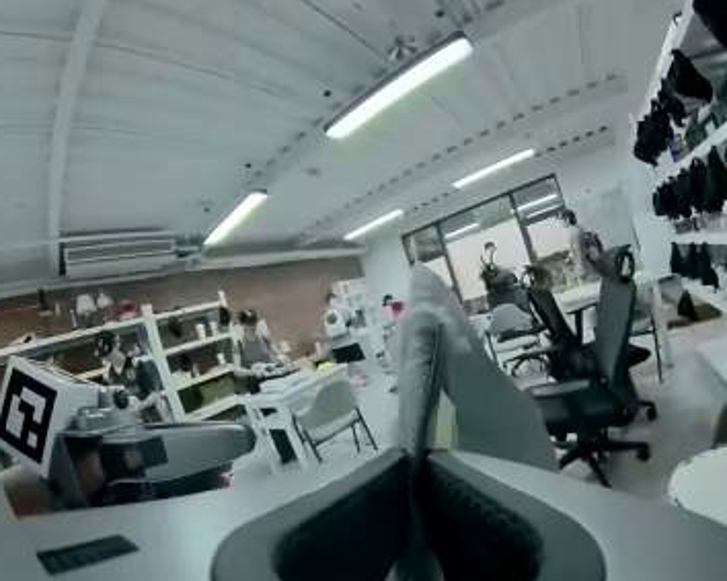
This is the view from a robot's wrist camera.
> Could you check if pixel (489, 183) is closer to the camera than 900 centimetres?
yes
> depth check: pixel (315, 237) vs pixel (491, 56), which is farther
pixel (315, 237)
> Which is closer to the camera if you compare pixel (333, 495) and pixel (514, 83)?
pixel (333, 495)
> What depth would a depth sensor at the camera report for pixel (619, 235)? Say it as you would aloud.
three hundred sixty-two centimetres
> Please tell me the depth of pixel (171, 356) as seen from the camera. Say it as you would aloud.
three hundred forty-three centimetres
